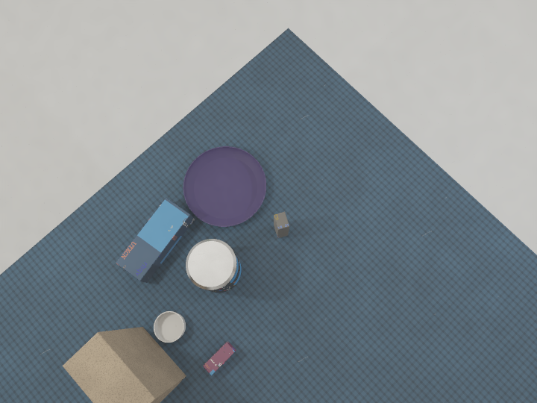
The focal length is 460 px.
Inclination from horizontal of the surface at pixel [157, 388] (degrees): 90°
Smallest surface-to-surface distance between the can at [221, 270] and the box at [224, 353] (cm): 7.8 centimeters
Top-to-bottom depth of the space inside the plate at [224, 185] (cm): 1.3 centimeters
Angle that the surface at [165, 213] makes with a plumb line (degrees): 90°
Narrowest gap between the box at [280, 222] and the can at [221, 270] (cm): 7.4 centimeters
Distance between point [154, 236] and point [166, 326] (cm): 14.6 centimeters
